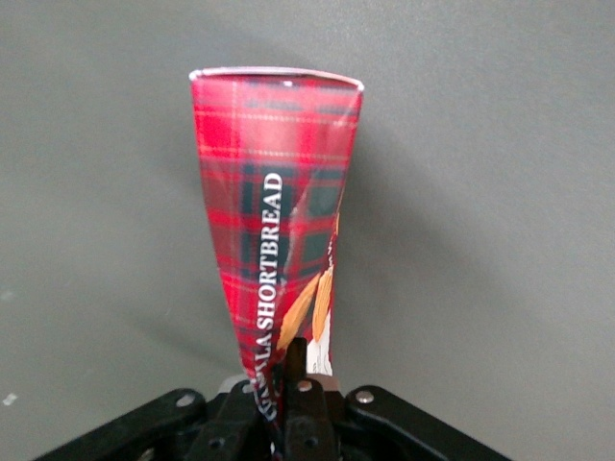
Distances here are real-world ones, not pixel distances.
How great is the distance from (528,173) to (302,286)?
170mm

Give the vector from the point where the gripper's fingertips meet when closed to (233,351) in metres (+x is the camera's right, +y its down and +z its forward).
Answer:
(-0.045, 0.034, 0.113)

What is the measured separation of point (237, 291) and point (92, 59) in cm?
19.3

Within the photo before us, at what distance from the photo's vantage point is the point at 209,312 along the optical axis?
0.872ft

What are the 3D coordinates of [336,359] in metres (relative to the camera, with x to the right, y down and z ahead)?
(0.019, 0.089, 0.267)

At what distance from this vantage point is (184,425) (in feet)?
0.337

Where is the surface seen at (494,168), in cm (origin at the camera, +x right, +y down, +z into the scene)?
(10.3, -3.8, 20.8)

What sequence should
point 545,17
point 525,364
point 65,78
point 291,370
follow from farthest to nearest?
1. point 525,364
2. point 65,78
3. point 545,17
4. point 291,370

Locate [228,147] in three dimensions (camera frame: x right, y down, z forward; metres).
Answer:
(-0.019, -0.020, 0.084)

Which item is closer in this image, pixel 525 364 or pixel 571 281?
pixel 571 281

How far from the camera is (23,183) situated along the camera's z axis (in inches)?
9.63

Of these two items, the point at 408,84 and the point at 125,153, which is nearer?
the point at 408,84

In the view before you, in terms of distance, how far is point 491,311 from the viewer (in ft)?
0.790

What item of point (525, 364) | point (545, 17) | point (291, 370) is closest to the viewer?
point (291, 370)

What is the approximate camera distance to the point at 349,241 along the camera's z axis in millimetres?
234

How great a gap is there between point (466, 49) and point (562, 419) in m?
0.260

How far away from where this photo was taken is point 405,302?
245 mm

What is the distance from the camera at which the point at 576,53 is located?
18.4cm

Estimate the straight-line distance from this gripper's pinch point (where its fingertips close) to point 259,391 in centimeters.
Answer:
5.8

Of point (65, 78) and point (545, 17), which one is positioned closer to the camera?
point (545, 17)

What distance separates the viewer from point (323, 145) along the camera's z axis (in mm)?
86

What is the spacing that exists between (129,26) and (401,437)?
0.232 meters

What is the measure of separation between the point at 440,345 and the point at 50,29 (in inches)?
12.03

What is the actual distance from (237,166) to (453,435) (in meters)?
0.083

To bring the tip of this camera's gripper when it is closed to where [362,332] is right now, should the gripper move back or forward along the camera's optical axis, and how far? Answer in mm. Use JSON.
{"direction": "forward", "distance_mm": 94}

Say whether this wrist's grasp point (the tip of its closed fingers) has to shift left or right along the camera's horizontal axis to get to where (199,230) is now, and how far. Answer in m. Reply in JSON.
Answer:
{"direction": "left", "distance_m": 0.060}

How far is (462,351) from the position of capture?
0.834 feet
